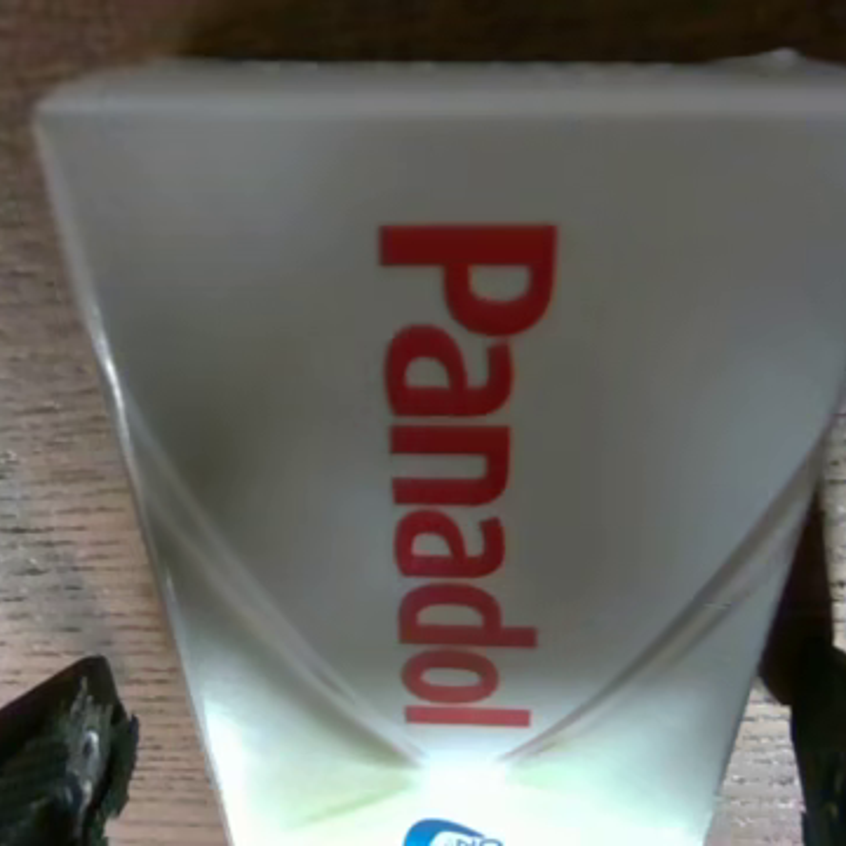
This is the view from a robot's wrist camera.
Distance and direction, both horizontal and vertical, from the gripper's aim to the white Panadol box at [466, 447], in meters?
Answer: right by 0.003 m, up by 0.047 m
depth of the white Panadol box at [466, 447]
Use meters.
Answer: 0.053 m
